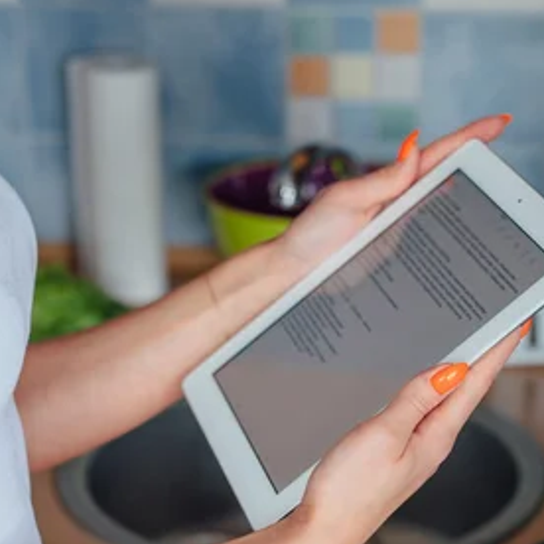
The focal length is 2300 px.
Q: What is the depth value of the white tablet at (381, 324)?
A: Approximately 4.8 feet.
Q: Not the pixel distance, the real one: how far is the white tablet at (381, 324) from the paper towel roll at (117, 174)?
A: Approximately 2.6 feet.
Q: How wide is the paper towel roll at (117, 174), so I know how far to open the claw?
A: Approximately 0.3 feet.
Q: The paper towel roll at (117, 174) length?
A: Approximately 0.8 feet.
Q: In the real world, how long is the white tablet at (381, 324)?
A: Approximately 0.9 feet.
